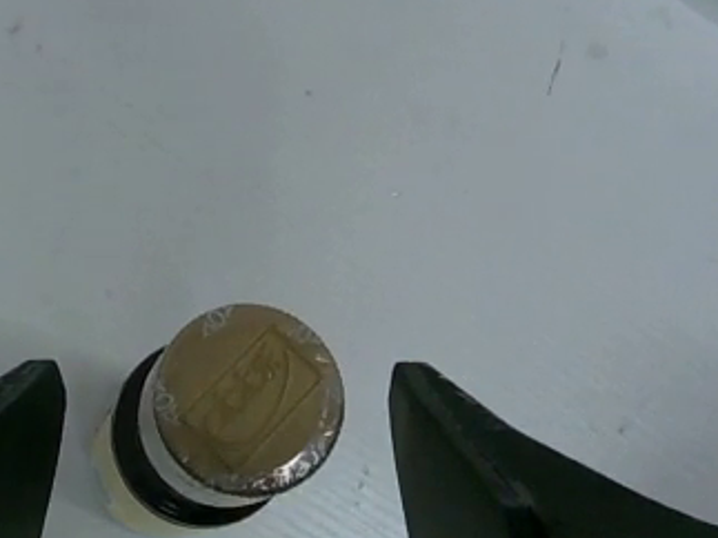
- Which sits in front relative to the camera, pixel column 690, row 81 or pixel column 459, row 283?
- pixel column 459, row 283
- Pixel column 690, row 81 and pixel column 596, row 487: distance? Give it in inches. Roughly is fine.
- 12 inches
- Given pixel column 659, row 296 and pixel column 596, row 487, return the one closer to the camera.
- pixel column 596, row 487
